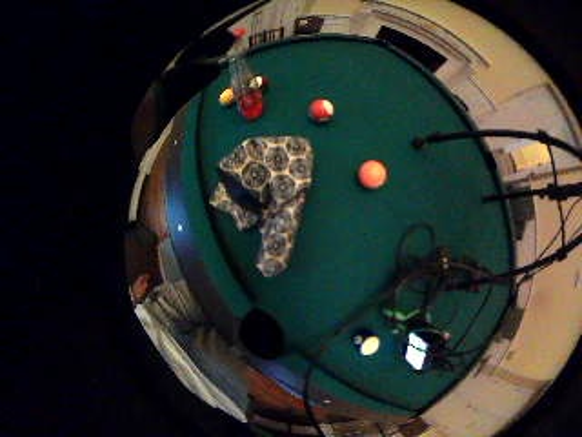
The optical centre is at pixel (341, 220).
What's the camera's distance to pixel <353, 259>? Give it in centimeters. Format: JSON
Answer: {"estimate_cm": 28.3}
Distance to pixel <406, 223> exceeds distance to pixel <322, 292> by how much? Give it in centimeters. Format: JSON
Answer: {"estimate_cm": 5.2}
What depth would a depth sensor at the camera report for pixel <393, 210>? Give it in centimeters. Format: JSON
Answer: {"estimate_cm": 31.3}
